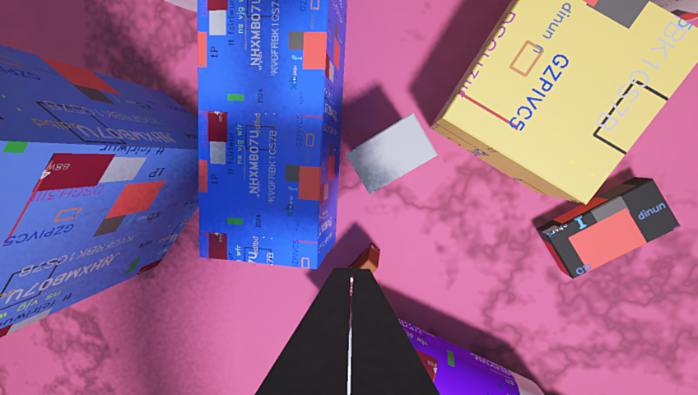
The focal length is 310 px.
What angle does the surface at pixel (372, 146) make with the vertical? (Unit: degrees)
90
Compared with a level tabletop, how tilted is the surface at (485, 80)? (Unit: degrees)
0
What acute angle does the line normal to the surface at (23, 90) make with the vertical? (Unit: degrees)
90
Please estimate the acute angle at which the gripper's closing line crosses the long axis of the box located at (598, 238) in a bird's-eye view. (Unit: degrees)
34
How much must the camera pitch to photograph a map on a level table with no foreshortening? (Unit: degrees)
11
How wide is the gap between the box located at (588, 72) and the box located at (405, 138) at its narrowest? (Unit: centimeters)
1.3
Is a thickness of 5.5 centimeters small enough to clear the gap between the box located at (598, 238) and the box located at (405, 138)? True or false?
True
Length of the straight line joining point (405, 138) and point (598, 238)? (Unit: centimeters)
15.1
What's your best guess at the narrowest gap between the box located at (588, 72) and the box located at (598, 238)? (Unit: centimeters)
2.3
